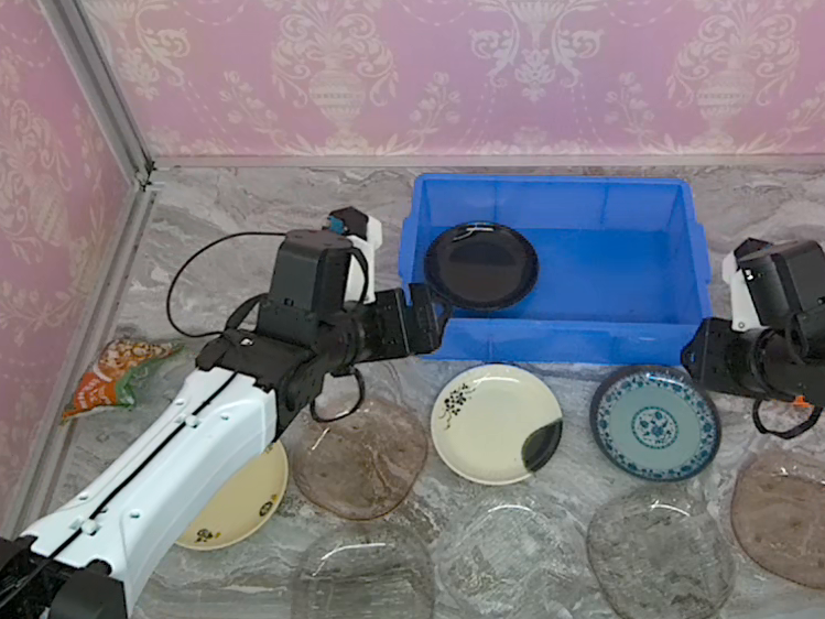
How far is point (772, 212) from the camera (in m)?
1.179
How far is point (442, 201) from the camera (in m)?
1.133
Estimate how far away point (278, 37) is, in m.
1.106
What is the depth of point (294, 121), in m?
1.214
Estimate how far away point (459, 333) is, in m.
1.019
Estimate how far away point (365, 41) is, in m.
1.107
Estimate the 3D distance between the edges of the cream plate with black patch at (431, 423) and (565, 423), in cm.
15.7
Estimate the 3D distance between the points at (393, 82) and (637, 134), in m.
0.374
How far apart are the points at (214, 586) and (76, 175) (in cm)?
58.6
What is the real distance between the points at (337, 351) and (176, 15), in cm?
61.0
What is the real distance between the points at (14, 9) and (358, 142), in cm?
47.5
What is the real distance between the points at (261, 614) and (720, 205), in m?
0.798
